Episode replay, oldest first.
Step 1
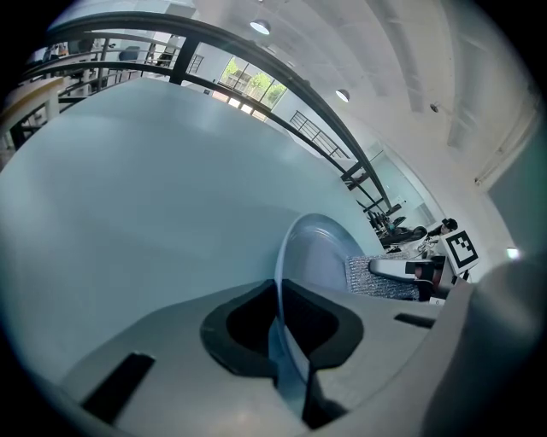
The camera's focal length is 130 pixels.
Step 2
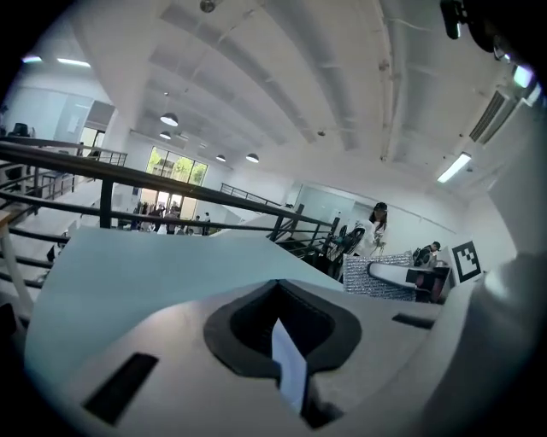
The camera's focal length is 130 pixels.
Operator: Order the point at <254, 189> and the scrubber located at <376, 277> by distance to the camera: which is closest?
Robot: The scrubber located at <376, 277>.
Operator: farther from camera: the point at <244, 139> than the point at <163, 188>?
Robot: Yes.
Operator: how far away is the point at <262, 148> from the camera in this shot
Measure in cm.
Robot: About 580.0 cm.
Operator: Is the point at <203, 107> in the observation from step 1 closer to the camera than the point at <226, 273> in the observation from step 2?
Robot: Yes.
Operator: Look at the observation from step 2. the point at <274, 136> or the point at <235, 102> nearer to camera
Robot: The point at <235, 102>.
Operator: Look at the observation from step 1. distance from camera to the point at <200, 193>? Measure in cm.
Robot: About 14.0 cm.
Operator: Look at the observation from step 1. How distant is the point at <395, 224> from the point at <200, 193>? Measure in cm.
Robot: About 305.0 cm.
